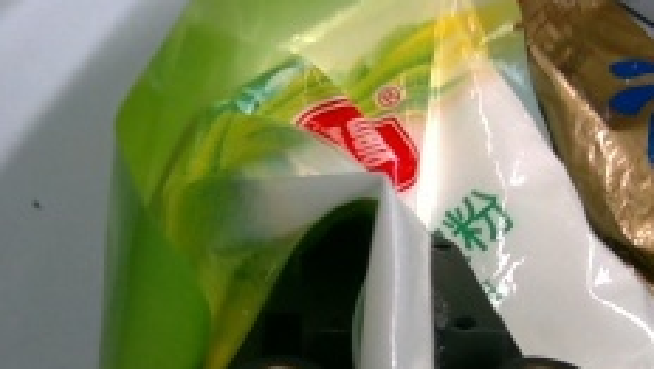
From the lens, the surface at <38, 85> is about 0.13 m away.
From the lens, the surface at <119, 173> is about 0.12 m away.
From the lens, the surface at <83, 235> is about 0.12 m away.
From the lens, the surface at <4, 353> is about 0.10 m away.
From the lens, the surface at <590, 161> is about 0.16 m away.
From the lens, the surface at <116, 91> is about 0.14 m away.
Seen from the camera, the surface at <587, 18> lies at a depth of 0.18 m.
